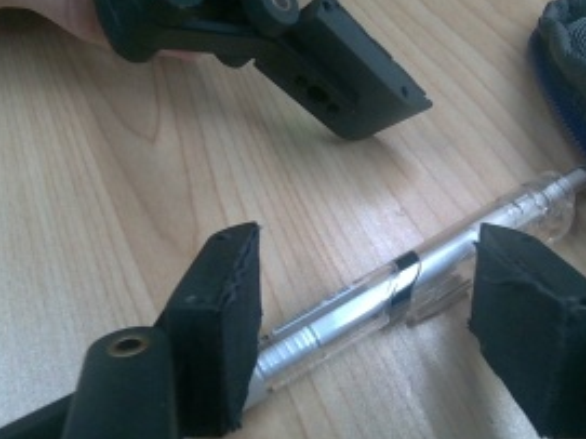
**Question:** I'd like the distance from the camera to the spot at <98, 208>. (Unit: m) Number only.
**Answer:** 0.126

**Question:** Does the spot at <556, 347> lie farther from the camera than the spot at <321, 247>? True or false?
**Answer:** false

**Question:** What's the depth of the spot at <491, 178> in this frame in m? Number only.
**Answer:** 0.123

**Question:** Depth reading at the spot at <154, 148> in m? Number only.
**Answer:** 0.135

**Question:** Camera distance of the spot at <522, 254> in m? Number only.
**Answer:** 0.076

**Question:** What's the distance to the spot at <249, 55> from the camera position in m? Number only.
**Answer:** 0.100

